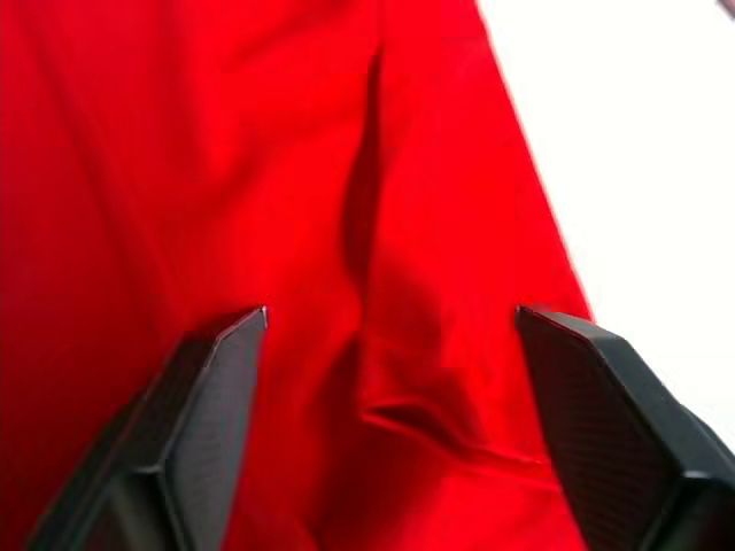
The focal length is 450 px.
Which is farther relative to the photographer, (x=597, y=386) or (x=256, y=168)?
(x=256, y=168)

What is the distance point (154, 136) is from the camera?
10.1cm

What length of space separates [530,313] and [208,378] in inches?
2.53

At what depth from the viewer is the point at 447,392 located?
104 mm

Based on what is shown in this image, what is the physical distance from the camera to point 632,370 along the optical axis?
66 millimetres

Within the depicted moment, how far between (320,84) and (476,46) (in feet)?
0.260

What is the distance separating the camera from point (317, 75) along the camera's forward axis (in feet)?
0.412

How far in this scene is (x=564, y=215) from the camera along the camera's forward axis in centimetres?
14.7

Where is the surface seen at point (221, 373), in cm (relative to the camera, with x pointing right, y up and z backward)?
(-2.3, -1.6, -7.2)

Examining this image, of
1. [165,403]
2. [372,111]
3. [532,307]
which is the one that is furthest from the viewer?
[372,111]

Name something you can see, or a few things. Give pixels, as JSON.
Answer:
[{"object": "red cloth", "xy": [379, 230]}]

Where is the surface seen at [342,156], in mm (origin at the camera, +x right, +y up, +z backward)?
(-7, 32, -123)

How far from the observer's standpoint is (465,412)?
0.103m

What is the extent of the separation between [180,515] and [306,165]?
0.084m

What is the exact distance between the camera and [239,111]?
0.111m

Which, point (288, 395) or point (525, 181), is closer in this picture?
point (288, 395)

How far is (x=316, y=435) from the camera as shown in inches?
3.78

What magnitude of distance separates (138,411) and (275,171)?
0.067 meters
